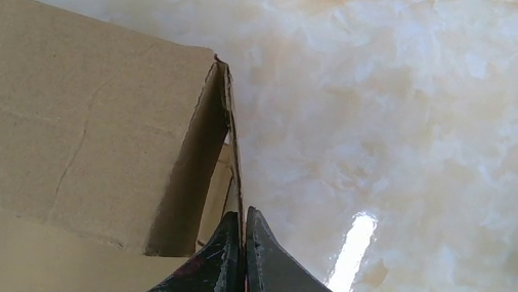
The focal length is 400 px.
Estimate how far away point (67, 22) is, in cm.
11.2
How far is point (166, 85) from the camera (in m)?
0.110
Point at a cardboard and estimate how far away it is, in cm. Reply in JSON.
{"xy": [78, 124], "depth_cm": 10.6}
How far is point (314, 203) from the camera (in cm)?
29.1
